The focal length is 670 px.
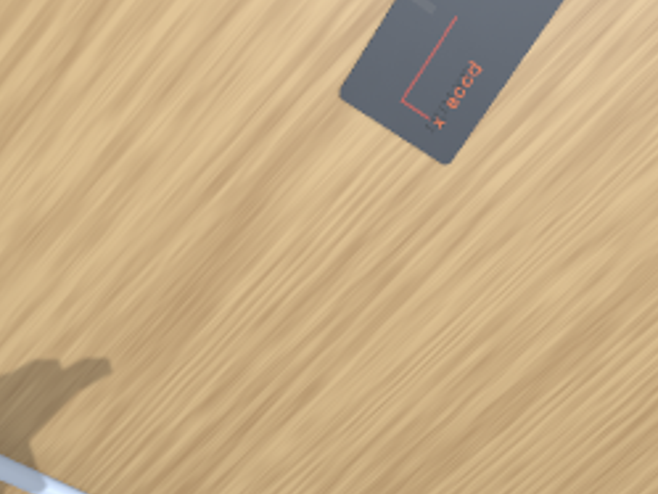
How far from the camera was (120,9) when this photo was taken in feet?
0.743

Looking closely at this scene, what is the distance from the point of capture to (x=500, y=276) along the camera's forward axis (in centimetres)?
29.5

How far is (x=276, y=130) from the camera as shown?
0.828 ft

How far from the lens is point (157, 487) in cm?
29.8

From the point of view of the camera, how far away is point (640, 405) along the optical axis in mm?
337

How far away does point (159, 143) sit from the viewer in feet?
0.803

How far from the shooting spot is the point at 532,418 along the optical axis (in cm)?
32.7

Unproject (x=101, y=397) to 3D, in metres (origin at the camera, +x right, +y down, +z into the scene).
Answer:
(-0.098, 0.065, 0.276)

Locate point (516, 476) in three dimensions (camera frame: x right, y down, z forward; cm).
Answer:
(9.3, 11.6, 33.9)

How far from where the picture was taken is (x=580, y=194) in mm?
288
